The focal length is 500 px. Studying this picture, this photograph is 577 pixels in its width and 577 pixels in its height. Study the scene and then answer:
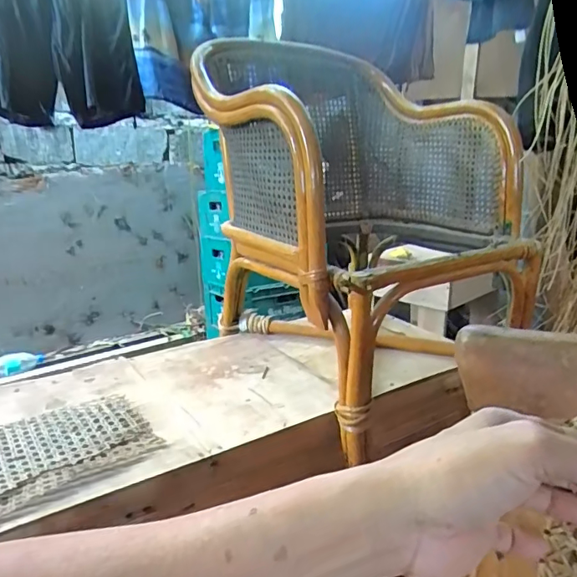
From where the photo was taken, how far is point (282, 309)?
2.028 meters

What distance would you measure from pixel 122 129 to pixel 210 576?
205.5 centimetres

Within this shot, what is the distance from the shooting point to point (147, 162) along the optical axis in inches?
86.05

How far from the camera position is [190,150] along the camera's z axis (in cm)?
214.7

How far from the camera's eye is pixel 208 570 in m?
0.222

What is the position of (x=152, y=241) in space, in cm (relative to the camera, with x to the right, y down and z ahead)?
(-59.8, -20.8, 219.8)

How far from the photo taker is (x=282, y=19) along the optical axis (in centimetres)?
137.2

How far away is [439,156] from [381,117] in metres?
0.187

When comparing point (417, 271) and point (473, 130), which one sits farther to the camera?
point (473, 130)

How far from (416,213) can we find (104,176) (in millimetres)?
1326

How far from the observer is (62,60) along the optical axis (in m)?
1.108

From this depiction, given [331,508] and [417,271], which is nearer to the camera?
[331,508]

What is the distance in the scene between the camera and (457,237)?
1.119 meters

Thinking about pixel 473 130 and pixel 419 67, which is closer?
pixel 473 130

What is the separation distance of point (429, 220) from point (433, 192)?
0.064 meters

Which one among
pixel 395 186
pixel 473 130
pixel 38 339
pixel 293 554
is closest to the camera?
pixel 293 554

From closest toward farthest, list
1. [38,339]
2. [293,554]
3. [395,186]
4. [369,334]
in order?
1. [293,554]
2. [369,334]
3. [395,186]
4. [38,339]

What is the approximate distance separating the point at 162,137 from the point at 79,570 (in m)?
2.140

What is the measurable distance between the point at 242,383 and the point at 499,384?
2.010 feet

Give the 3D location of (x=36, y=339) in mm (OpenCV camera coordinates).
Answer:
(-993, 202, 1967)

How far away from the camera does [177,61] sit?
4.105 ft

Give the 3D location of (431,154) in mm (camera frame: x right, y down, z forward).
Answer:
(328, -307, 1141)

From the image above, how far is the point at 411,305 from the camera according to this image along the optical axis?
2.053 meters
